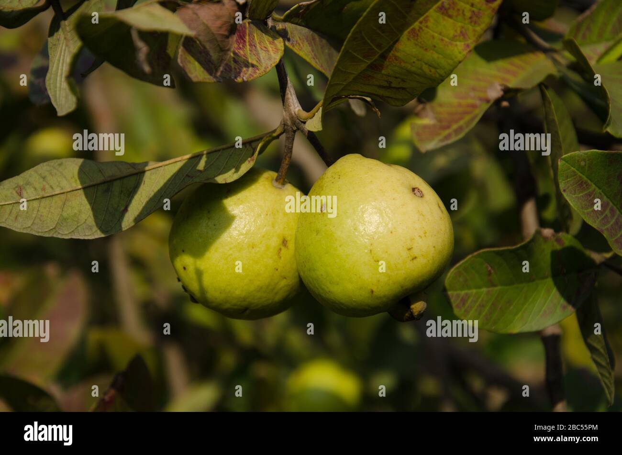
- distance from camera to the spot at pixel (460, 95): 0.42 m.
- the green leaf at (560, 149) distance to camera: 0.39 m.
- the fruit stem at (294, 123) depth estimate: 0.36 m.
